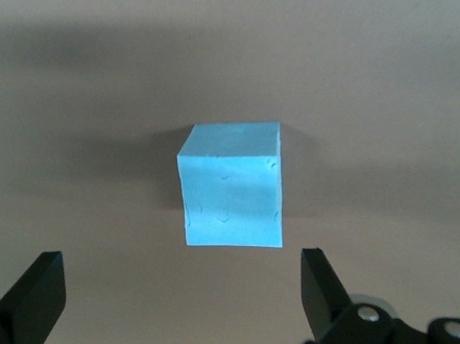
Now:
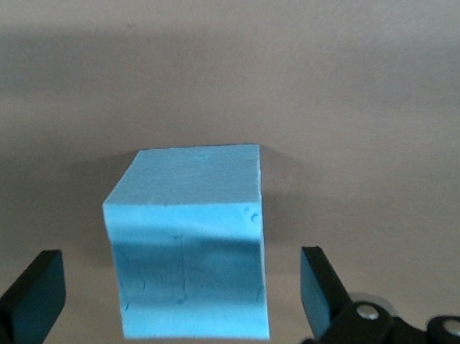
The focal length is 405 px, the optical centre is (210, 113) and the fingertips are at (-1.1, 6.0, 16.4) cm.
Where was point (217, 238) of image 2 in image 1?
[250, 179]
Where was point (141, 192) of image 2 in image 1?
[200, 149]
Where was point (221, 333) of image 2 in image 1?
[250, 243]
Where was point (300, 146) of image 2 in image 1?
[310, 124]
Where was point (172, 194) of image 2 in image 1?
[221, 151]
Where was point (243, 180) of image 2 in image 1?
[267, 144]
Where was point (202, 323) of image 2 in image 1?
[238, 236]
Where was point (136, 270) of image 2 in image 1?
[196, 199]
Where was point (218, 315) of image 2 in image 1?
[249, 231]
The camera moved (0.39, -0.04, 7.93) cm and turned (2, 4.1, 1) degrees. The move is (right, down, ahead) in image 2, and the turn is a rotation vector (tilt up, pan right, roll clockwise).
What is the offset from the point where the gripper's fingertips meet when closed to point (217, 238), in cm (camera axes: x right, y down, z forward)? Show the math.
Match in image 1: (250, 179)
Lens distortion: small
Corrected for the turn = (250, 179) rotated by (-2, -4.1, -1) degrees = (222, 193)
Shift in y = 193 - 238 = -45 px
Pixels from centre = 193 - 113 = 80 px
Depth = (focal length × move down - pixels from centre × move ahead) / shift = (405 × (-0.04) - 80 × 7.93) / (-45) = (-16.2 - 634.4) / (-45) = -650.6 / (-45) = 14.5 cm
Right of the camera = (x - centre x) × depth / focal length = (217 - 210) × 14.5 / 405 = 0.3 cm
Down from the camera = (y - centre y) × depth / focal length = (238 - 113) × 14.5 / 405 = 4.5 cm
From the fingertips = (right, down, depth) - fingertips = (0.3, 4.5, 14.5) - (-1.1, 6.0, 16.4) = (1.4, -1.5, -1.9) cm
If I closed now, would that point be between the fingertips? maybe
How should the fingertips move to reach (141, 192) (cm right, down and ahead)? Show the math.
Match in image 1: (200, 149)
Lens distortion: small
Corrected for the turn = (200, 149) rotated by (-2, -4.1, -1) degrees = (172, 164)
Shift in x = 172 - 141 = 31 px
Pixels from centre = 172 - 210 = -38 px
Depth = (focal length × move right - pixels from centre × move ahead) / shift = (405 × 0.39 - (-38) × 7.93) / 31 = (157.95 - (-301.34)) / 31 = 459.29 / 31 = 14.8 cm
Right of the camera = (x - centre x) × depth / focal length = (141 - 210) × 14.8 / 405 = -2.5 cm
Down from the camera = (y - centre y) × depth / focal length = (192 - 113) × 14.8 / 405 = 2.9 cm
From the fingertips = (right, down, depth) - fingertips = (-2.5, 2.9, 14.8) - (-1.1, 6.0, 16.4) = (-1.4, -3.1, -1.6) cm
If I closed now, would that point be between the fingertips? no
